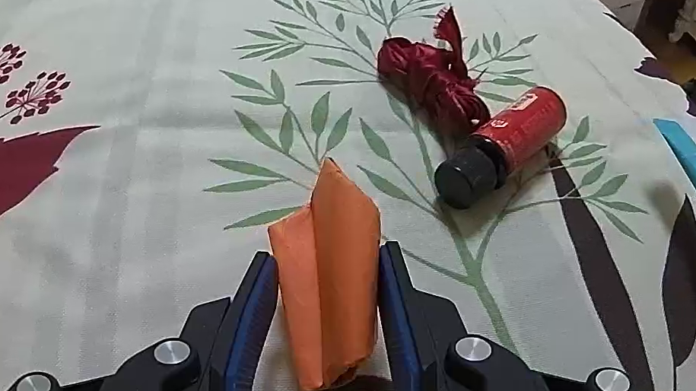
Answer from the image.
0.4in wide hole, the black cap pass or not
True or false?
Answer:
False.
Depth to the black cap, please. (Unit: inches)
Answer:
Roughly 6.2in.
